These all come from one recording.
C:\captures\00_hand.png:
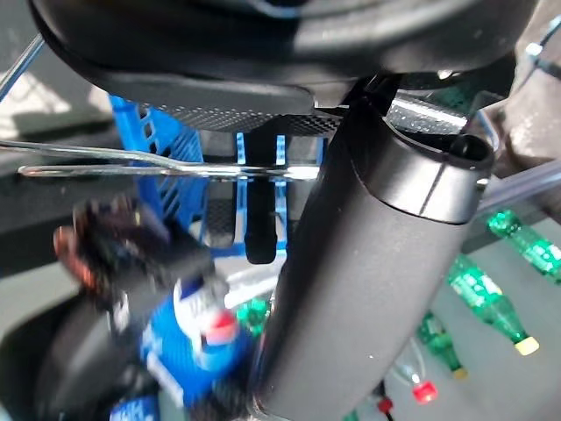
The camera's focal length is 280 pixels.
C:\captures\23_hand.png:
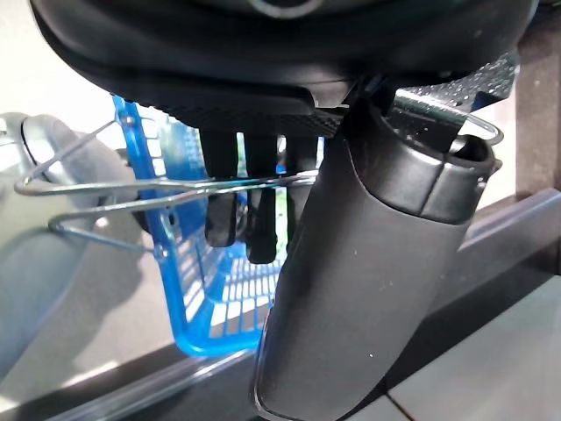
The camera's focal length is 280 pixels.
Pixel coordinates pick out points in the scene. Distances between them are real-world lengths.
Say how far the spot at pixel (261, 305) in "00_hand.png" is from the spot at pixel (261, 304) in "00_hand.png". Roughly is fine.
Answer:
2mm
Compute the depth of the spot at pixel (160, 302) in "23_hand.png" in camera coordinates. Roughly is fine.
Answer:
596mm
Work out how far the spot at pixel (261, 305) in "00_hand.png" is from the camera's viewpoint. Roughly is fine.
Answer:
465mm
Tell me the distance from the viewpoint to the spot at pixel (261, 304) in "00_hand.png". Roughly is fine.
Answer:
467mm
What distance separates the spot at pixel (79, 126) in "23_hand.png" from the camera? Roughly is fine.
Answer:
511mm
